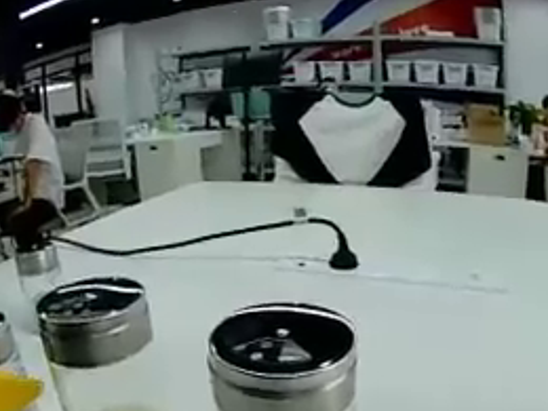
What distance separates the spot at pixel (x=180, y=268) from the camera?
0.57 m or so.
Checking: how far is the spot at pixel (x=68, y=98) from my camera right now?
I'd estimate 5.94 m.
Which one's further back, the spot at pixel (x=327, y=173) or the spot at pixel (x=466, y=79)?
Looks like the spot at pixel (x=466, y=79).
Tell me the distance between the camera and the spot at pixel (x=79, y=241).
0.72 m, roughly.
depth from camera for the spot at pixel (x=129, y=36)
5.94 m.
